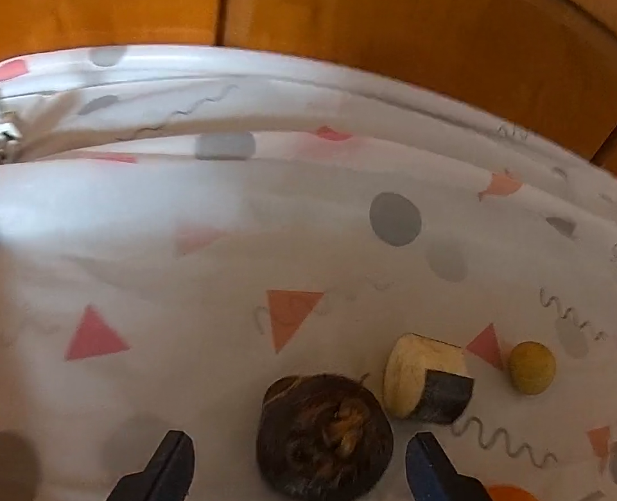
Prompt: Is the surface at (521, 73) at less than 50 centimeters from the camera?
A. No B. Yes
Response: B

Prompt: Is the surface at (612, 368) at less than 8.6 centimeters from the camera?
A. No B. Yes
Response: A

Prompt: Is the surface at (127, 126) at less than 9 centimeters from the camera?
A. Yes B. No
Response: B

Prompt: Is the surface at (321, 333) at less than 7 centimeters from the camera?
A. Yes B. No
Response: B

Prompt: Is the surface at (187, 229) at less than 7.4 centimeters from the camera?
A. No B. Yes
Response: A

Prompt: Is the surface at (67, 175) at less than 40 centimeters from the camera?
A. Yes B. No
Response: A

